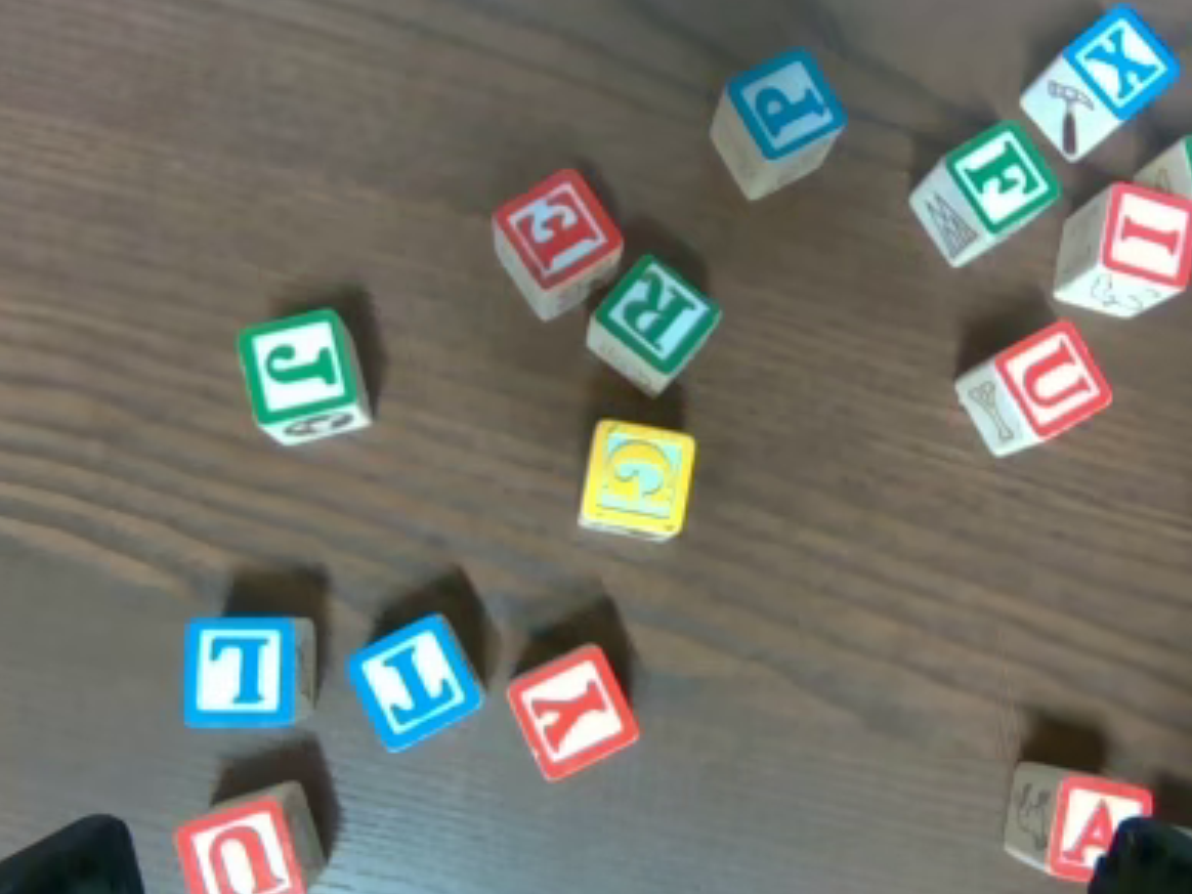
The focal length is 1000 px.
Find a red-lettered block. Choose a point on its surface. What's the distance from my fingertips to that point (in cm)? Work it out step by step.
Where the fingertips would meet: pixel (599, 879), depth ≈ 9.5 cm
Red-lettered block: pixel (572, 708), depth ≈ 28.6 cm
Ahead = object depth - fingertip depth = 28.6 - 9.5 = 19.1 cm
Right of the fingertips ≈ -1.0 cm
Down from the fingertips ≈ 1.8 cm
Total distance = √(ahead² + right² + down²) = √(19.1² + (-1.0)² + 1.8²) = 19.2 cm
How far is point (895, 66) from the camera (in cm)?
34.6
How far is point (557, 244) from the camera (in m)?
0.299
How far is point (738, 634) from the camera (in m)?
0.323
